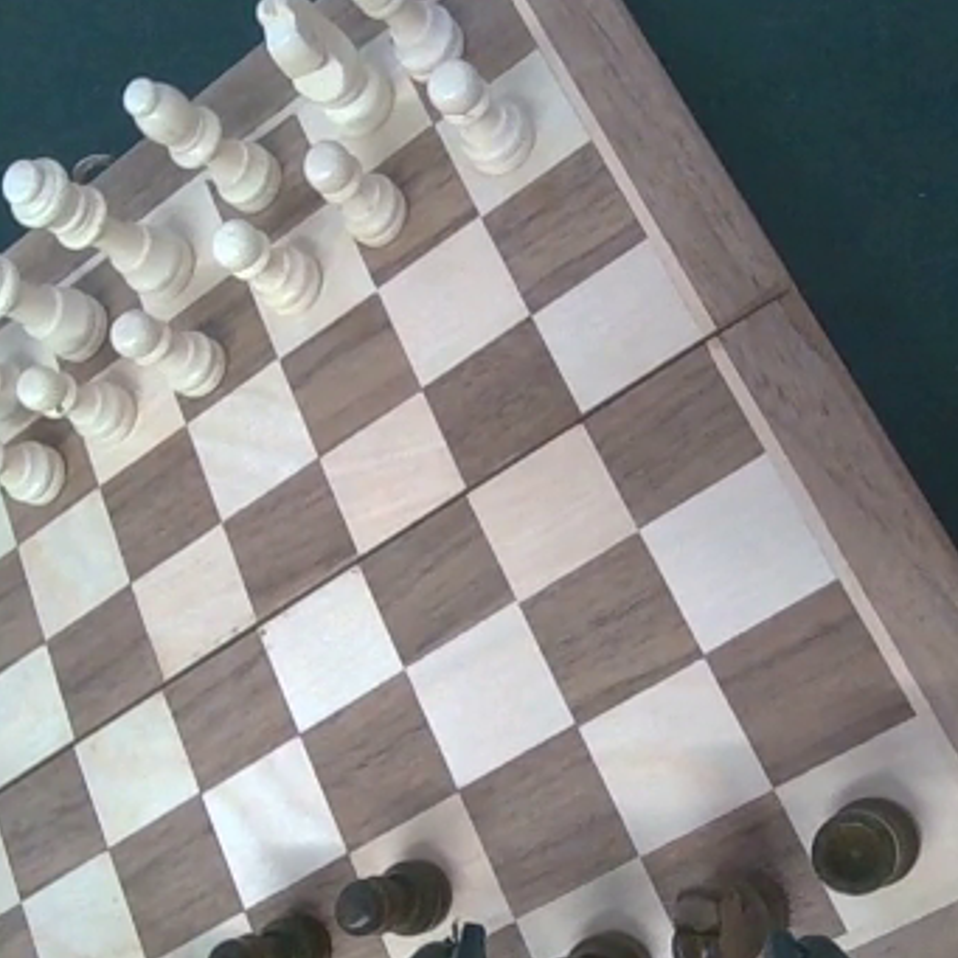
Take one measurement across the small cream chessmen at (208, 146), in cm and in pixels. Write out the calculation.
Actual span ≈ 4.1 cm
Edge pixels: (131, 86), (273, 197)
Span in the image = √((273 - 131)² + (197 - 86)²) = 180 px
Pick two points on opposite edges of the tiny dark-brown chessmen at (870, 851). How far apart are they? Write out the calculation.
Actual span ≈ 1.4 cm
Edge pixels: (833, 815), (897, 878)
Span in the image = √((897 - 833)² + (878 - 815)²) = 90 px
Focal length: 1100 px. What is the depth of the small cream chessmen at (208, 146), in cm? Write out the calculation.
Distance = focal length · actual span / span in the image = 1100 · 4.1 / 180 = 25.1 cm
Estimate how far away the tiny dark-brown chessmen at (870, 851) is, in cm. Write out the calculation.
Distance = focal length · actual span / span in the image = 1100 · 1.4 / 90 = 17.1 cm
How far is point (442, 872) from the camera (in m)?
0.236
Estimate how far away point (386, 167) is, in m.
0.267
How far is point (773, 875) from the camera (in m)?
0.211
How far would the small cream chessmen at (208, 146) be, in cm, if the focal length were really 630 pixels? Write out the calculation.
Distance = focal length · actual span / span in the image = 630 · 4.1 / 180 = 14.3 cm
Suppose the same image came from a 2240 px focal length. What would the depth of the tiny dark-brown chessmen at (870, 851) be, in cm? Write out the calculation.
Distance = focal length · actual span / span in the image = 2240 · 1.4 / 90 = 34.8 cm
